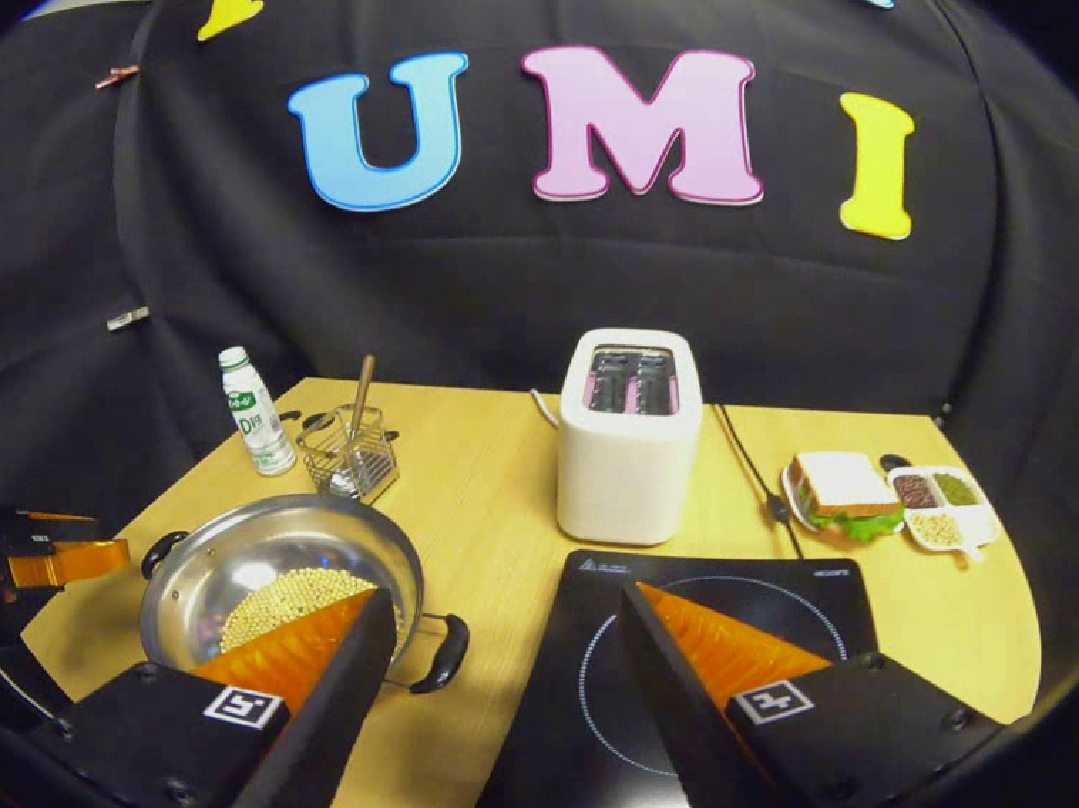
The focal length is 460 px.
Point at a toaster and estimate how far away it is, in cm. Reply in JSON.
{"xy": [631, 438], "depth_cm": 37.7}
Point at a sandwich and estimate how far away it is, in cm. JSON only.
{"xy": [844, 495], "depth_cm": 38.1}
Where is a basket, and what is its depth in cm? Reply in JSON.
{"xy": [348, 455], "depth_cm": 53.7}
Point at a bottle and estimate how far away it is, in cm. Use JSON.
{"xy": [255, 414], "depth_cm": 55.4}
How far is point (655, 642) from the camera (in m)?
0.103
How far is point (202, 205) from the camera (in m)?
0.675
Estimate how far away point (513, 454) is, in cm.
62.6
